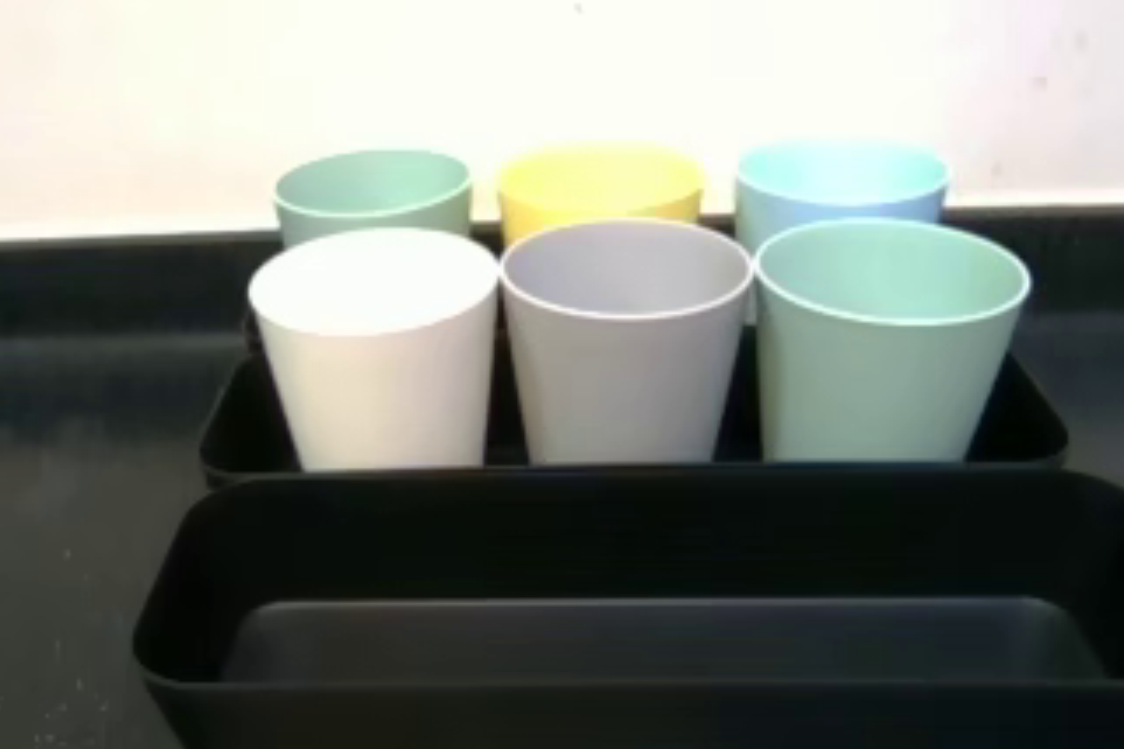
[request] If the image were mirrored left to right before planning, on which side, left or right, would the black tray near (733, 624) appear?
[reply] Left
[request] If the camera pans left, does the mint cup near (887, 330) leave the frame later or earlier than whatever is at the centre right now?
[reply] Earlier
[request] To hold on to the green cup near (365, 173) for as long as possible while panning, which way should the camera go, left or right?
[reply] Left
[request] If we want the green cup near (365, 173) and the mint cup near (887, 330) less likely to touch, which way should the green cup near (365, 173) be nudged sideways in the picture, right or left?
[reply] Left
